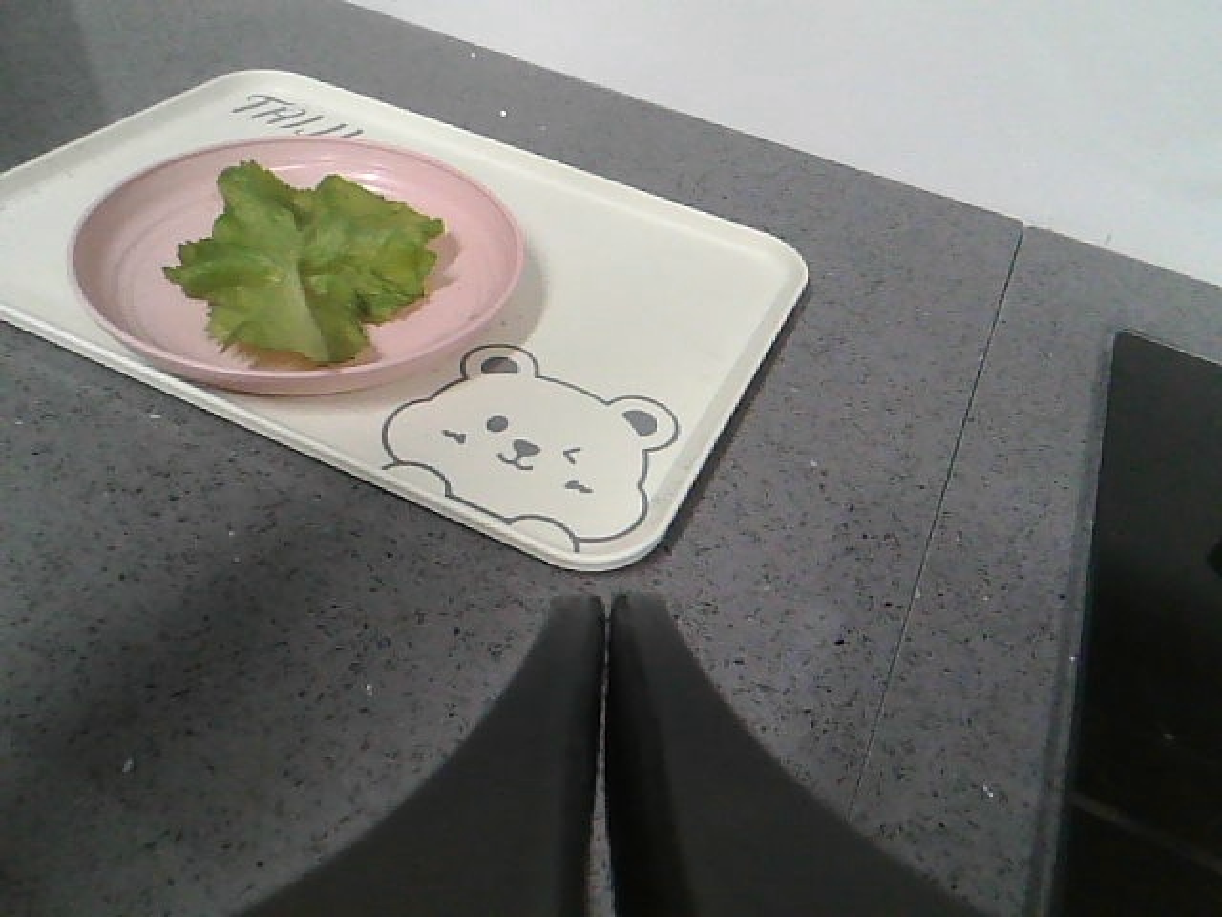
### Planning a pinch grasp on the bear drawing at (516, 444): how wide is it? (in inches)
4.2 inches

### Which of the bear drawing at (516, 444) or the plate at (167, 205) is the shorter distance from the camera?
the bear drawing

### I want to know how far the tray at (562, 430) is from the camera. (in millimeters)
411 millimeters

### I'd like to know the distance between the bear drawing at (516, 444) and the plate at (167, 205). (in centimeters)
22.6 centimeters

